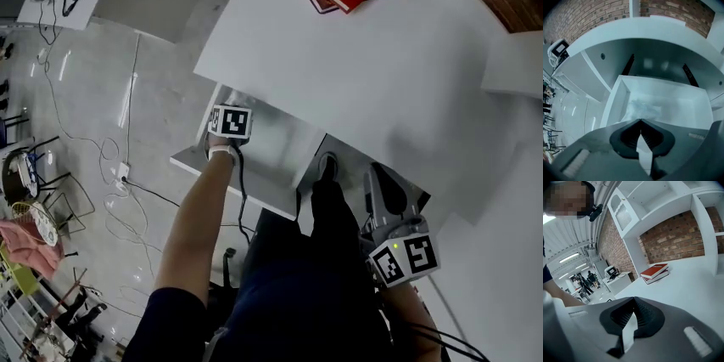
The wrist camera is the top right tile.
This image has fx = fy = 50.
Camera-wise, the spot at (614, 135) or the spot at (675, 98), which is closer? spot at (614, 135)
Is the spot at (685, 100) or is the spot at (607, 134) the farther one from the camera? spot at (685, 100)
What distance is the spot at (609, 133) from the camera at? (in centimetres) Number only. 5.6
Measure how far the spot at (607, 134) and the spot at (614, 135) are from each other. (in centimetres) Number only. 0.9
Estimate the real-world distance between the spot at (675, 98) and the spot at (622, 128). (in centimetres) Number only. 21.5
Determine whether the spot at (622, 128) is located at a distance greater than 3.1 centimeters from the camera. yep
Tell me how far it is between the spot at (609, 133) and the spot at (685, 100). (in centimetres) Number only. 27.1
